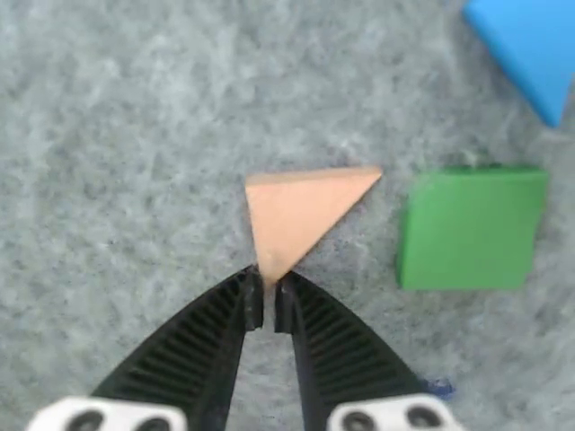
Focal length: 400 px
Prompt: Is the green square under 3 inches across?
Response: Yes.

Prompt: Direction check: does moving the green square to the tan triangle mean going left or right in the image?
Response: Left.

